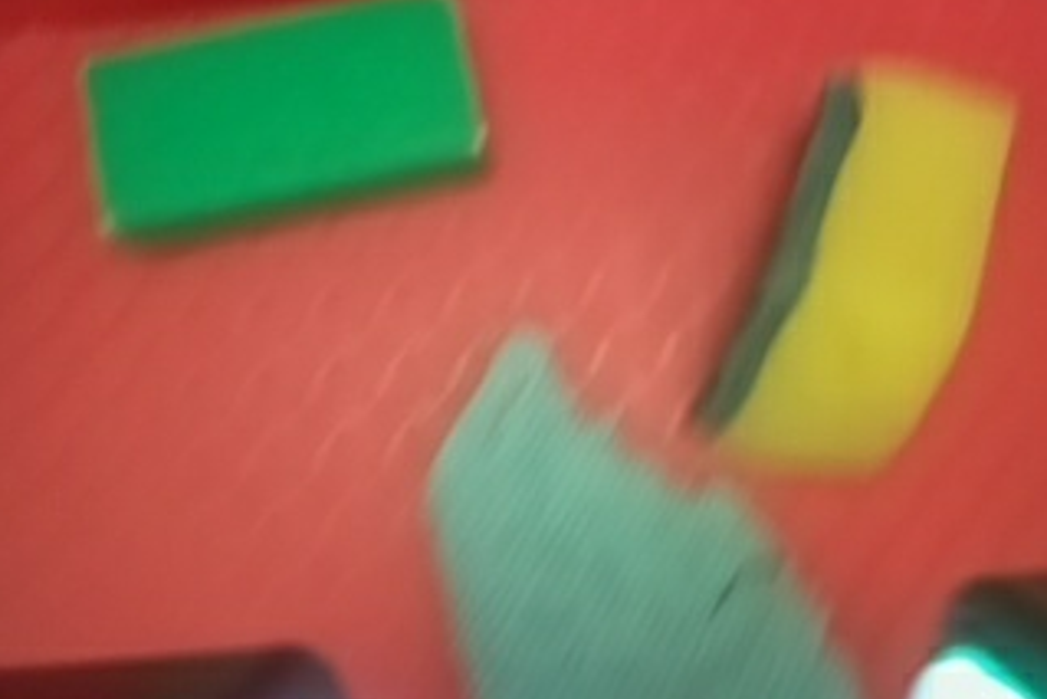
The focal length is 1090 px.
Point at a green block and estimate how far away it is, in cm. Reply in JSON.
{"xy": [254, 119], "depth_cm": 16.6}
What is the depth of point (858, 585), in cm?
17.7
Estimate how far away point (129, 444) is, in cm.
17.0
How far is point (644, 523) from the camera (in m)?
0.172
